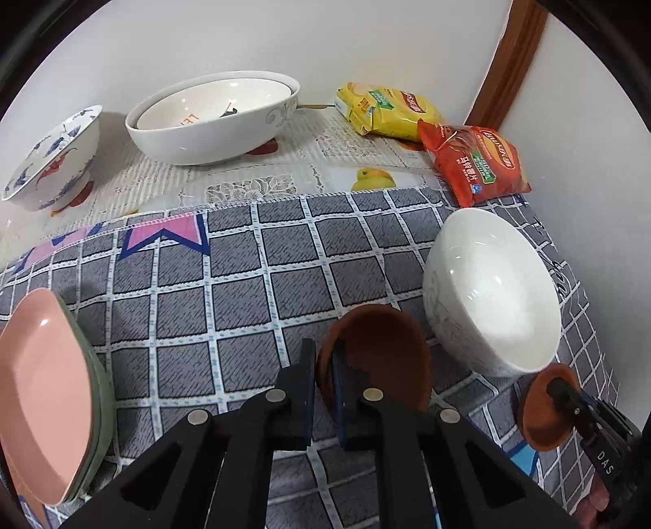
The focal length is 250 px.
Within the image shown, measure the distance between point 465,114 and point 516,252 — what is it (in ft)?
1.541

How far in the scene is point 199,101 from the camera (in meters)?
0.240

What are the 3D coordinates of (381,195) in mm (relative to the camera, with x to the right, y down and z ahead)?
(57, -82, 221)

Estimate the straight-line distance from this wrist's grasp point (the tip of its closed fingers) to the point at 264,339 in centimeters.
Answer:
3.9

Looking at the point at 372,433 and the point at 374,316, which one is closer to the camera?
the point at 372,433

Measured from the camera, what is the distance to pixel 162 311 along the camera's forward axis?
0.144 meters

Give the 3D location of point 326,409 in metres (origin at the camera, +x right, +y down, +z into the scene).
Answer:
(0.003, 0.072, 0.130)

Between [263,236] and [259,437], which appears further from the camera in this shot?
[263,236]

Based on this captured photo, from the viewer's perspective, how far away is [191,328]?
0.143 meters

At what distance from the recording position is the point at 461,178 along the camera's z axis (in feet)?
0.714

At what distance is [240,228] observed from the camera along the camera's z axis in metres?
0.182

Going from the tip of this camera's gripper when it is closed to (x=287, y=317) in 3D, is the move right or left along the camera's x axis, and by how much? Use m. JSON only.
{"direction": "left", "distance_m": 0.022}

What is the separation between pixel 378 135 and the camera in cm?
29.8

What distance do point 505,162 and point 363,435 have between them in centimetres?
35.4

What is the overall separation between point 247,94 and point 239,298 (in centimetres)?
28.1

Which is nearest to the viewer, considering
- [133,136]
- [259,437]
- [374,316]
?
[259,437]

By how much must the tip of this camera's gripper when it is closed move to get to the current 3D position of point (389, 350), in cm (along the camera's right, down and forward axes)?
(3.8, 0.2, 0.1)

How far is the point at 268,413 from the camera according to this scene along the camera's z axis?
0.068 m

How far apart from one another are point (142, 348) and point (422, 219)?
0.250m

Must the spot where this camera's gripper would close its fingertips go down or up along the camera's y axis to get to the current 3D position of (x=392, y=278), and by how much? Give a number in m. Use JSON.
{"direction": "up", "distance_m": 0.038}

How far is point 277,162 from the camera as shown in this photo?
0.234 m

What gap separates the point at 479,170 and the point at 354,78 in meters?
0.259

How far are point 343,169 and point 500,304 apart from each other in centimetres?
19.4

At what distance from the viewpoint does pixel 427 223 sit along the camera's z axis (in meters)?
0.215

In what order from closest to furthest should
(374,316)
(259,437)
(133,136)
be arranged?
(259,437), (374,316), (133,136)

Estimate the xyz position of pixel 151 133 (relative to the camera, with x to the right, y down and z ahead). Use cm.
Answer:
(-14.0, -12.3, 14.3)

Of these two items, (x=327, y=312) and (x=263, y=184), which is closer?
(x=327, y=312)
